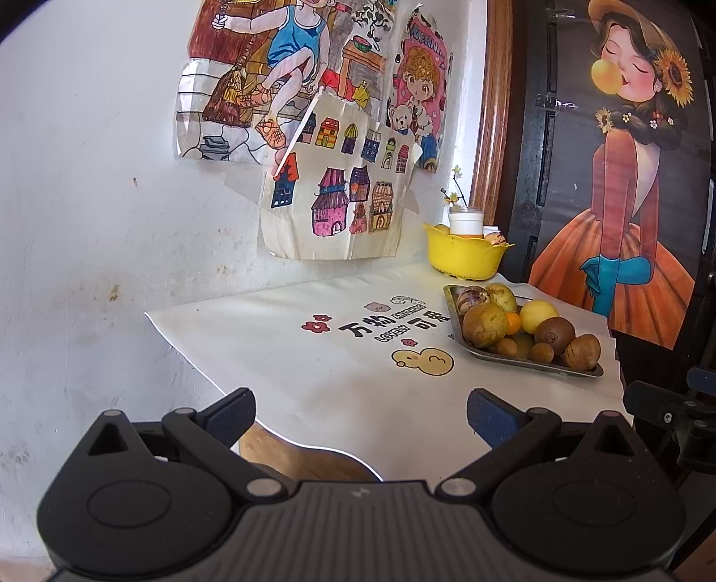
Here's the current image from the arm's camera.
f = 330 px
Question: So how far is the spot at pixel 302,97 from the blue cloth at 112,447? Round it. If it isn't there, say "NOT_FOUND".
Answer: NOT_FOUND

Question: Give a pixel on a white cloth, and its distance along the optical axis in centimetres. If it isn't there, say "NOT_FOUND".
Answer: 286,348, 31 centimeters

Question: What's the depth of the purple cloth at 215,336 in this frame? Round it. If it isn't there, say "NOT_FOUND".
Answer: NOT_FOUND

